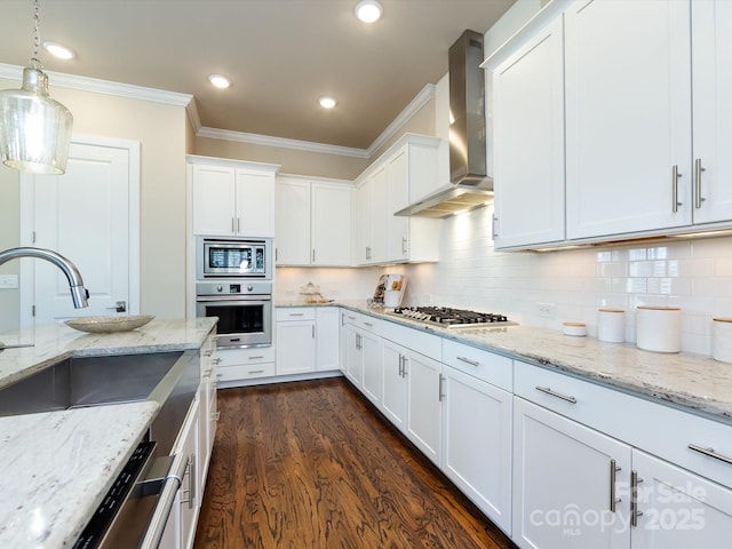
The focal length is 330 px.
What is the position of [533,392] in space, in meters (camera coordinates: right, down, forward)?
(0.67, 0.48, 1.33)

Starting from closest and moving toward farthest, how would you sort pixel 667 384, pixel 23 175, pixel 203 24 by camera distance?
1. pixel 667 384
2. pixel 203 24
3. pixel 23 175

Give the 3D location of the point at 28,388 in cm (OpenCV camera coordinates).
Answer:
(-107, 36, 105)

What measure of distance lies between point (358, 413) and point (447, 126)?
260cm

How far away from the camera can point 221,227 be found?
3533mm

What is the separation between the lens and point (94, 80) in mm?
3002

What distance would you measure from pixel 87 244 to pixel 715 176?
4.13 meters

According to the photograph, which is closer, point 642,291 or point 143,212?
point 642,291

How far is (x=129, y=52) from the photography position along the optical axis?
2631 millimetres

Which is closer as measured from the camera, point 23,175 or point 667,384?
point 667,384

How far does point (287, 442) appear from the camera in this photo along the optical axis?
246cm

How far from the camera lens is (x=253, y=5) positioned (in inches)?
85.0

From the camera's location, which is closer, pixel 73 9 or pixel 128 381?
pixel 128 381

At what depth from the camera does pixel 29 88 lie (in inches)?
51.2

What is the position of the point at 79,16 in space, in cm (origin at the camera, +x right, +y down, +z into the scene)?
(-197, -177, 228)

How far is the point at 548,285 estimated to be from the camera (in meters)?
2.00

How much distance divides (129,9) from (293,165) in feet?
7.43

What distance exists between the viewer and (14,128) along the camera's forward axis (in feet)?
4.24

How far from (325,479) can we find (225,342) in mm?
2010

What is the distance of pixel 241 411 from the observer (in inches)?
118

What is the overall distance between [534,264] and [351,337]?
2032 millimetres

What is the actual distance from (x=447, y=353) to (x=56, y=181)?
361 centimetres

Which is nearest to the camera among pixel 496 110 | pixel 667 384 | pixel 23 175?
pixel 667 384
